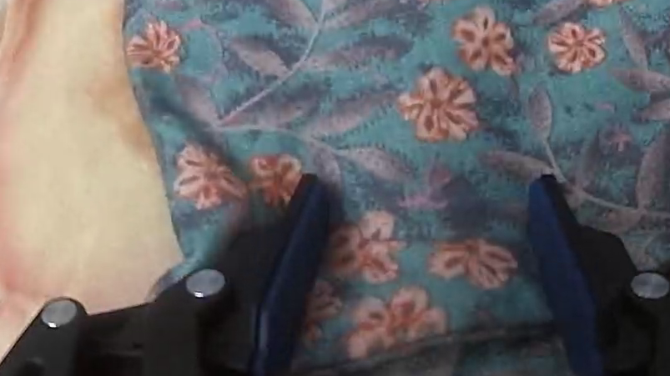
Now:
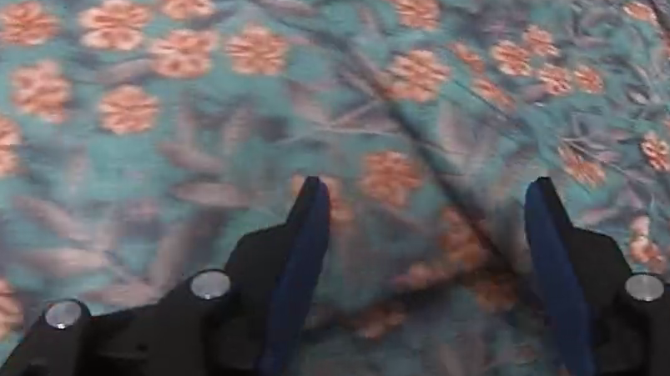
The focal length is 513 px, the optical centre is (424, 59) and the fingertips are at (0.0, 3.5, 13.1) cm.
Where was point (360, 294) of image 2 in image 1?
out of view
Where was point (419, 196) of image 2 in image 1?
out of view
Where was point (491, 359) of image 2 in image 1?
out of view
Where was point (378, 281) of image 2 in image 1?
out of view
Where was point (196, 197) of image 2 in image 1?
[663, 115]
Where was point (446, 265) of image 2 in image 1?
out of view
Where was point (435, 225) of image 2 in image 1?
out of view
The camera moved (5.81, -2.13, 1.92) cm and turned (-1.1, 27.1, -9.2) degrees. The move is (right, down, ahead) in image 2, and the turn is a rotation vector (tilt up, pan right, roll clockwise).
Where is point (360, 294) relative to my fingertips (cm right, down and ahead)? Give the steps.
In image 1: out of view, so can't triangulate
Depth ≈ 12.5 cm
Right of the camera ≈ -1.7 cm
Down from the camera ≈ 6.2 cm
From the fingertips = (right, down, depth) - fingertips = (-1.7, 6.2, 12.5) - (0.0, 3.5, 13.1) = (-1.7, 2.7, -0.6) cm
Is that point where the fingertips would close? no
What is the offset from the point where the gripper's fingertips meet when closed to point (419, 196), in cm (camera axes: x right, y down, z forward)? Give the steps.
In image 1: out of view, so can't triangulate
Depth ≈ 15.2 cm
Right of the camera = (x - centre x) * depth / focal length = (419 - 424) * 15.2 / 513 = -0.1 cm
Down from the camera = (y - centre y) * depth / focal length = (196 - 59) * 15.2 / 513 = 4.1 cm
From the fingertips = (right, down, depth) - fingertips = (-0.1, 4.1, 15.2) - (0.0, 3.5, 13.1) = (-0.1, 0.6, 2.1) cm
Is that point where the fingertips would close? no
